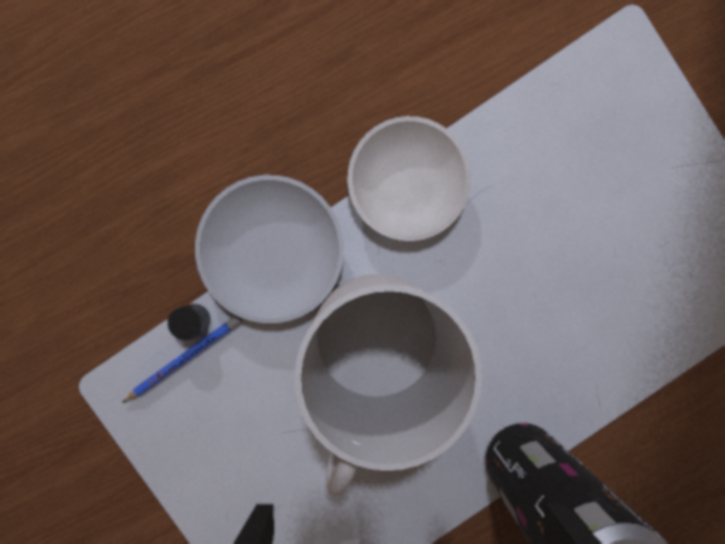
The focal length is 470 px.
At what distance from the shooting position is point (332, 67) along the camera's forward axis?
1.073 feet

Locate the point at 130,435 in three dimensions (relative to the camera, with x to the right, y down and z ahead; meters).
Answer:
(-0.163, 0.115, 0.334)

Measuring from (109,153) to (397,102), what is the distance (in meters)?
0.201

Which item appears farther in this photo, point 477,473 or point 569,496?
point 477,473

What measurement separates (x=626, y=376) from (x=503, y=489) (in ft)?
0.416

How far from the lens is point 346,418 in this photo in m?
0.272

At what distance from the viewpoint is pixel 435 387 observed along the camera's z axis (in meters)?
0.292

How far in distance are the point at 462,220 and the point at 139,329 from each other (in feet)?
0.783

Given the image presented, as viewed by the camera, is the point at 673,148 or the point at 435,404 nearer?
the point at 435,404

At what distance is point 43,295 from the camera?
32.9 centimetres

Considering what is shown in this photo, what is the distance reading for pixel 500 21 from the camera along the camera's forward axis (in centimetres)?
32.8

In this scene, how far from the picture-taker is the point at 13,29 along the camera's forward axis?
12.64 inches

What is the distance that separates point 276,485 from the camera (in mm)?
338

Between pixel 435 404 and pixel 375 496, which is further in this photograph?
pixel 375 496

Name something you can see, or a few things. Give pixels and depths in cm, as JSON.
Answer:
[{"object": "bowl", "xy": [269, 248], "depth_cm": 32.7}, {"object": "pen", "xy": [184, 357], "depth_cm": 32.6}, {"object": "mug", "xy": [385, 377], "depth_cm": 33.2}, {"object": "cap", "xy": [189, 322], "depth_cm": 31.1}, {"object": "can", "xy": [557, 478], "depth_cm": 25.7}]

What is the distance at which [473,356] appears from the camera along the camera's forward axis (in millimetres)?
225

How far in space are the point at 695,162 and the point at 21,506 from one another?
1.755 ft

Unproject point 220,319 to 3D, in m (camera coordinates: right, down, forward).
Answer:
(-0.100, 0.033, 0.332)
